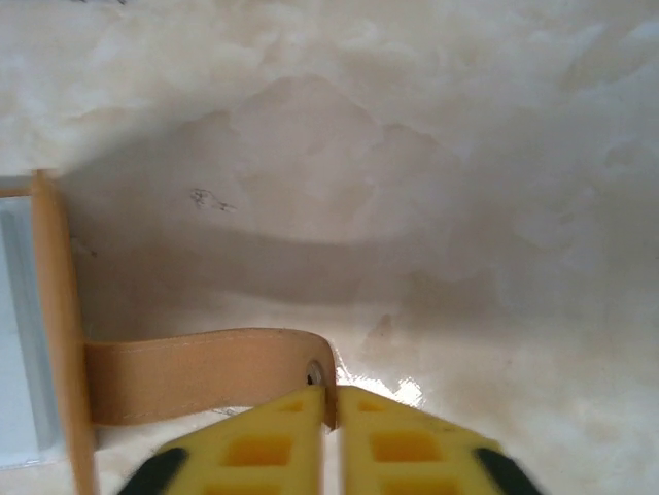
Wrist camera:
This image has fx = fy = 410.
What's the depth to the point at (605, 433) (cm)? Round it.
Approx. 14 cm.

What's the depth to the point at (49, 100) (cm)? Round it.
Approx. 14 cm.

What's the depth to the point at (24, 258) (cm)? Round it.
Approx. 13 cm.

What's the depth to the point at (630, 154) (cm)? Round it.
Approx. 13 cm.

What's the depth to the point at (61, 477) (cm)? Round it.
Approx. 16 cm.

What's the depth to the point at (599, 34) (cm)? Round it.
Approx. 12 cm.

